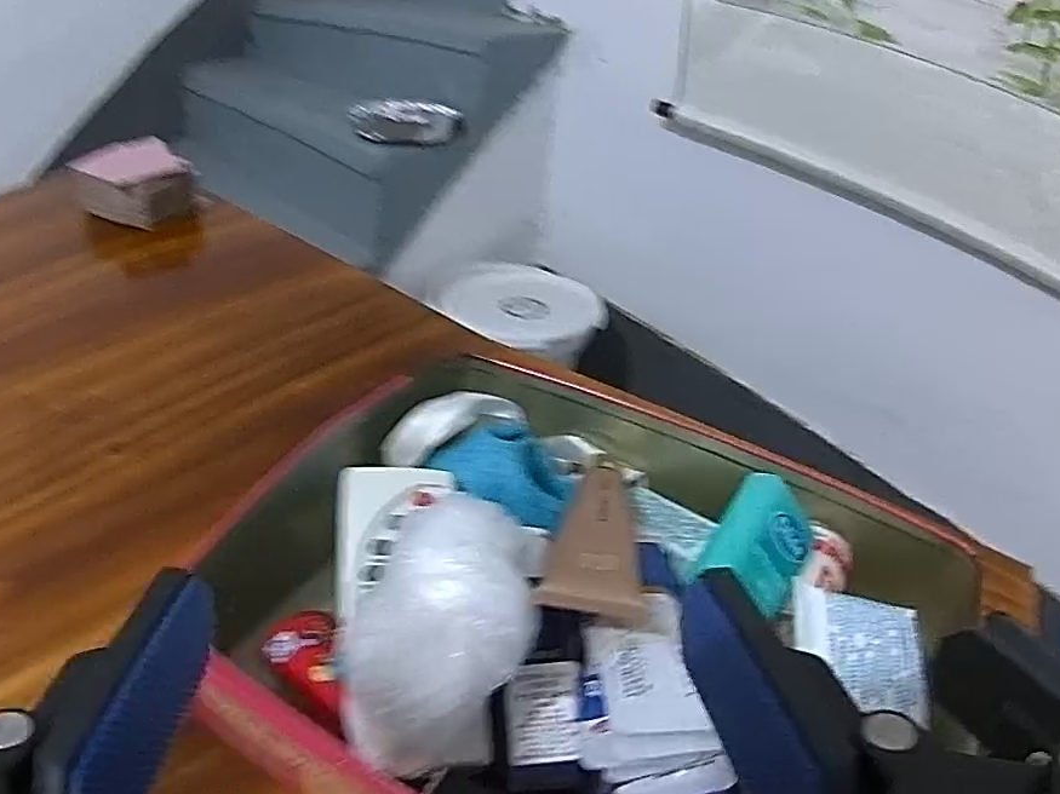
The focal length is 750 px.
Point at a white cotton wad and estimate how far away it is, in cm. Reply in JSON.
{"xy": [442, 631], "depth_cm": 16.9}
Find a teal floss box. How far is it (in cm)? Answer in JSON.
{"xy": [758, 538], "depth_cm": 22.1}
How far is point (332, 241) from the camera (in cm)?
139.2
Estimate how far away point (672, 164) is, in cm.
123.1
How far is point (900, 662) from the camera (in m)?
0.200
